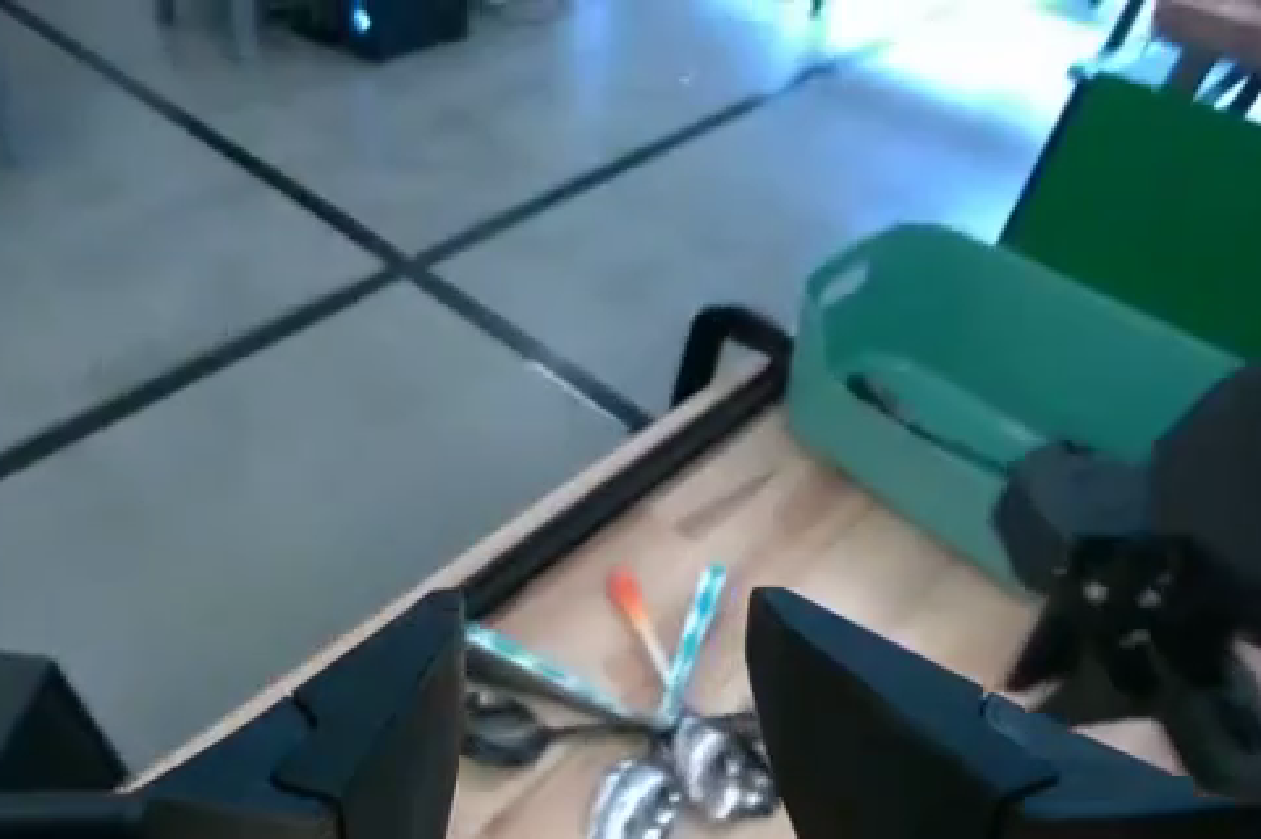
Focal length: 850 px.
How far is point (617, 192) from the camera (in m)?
2.618
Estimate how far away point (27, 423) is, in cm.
182.2
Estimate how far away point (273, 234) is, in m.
2.362
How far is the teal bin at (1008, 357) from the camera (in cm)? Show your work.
Real size ≈ 20.8 cm
Edge pixels: (895, 511), (1055, 274)
Apparent size = √((1055 - 895)² + (511 - 274)²) = 286 px
Depth = focal length × real size / apparent size = 850 × 20.8 / 286 = 61.8 cm
